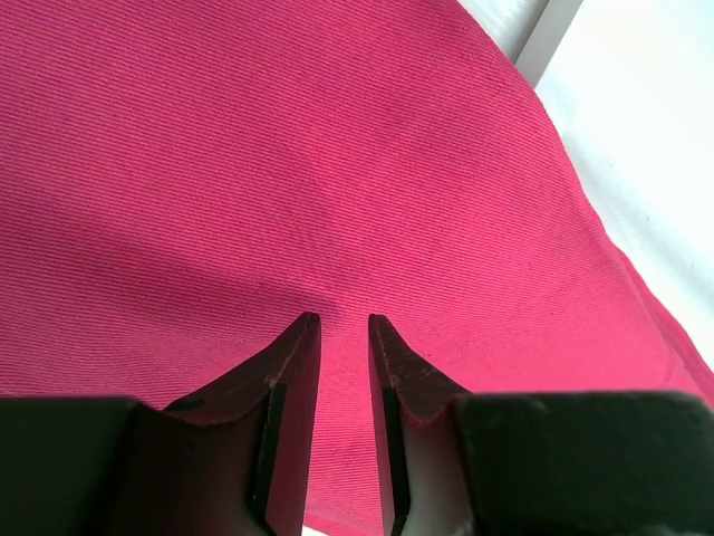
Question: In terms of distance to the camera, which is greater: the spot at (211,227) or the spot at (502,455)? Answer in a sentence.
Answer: Seen from the camera, of the spot at (211,227) and the spot at (502,455) the further one is the spot at (211,227).

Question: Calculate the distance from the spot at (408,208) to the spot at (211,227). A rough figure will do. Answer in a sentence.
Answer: The actual distance between the spot at (408,208) and the spot at (211,227) is close to 79 mm.

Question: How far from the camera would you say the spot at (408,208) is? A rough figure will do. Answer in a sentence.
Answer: From the lens, the spot at (408,208) is about 181 mm away.

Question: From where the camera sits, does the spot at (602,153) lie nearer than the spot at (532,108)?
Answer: No.

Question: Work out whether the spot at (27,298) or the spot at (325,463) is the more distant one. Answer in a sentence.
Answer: Given the spot at (27,298) and the spot at (325,463), the farther one from the lens is the spot at (325,463).

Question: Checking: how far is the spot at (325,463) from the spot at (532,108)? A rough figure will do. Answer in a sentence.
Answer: The straight-line distance between the spot at (325,463) and the spot at (532,108) is 186 mm.

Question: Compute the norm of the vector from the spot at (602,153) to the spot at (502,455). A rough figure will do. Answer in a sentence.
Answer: The 3D distance between the spot at (602,153) and the spot at (502,455) comes to 251 mm.

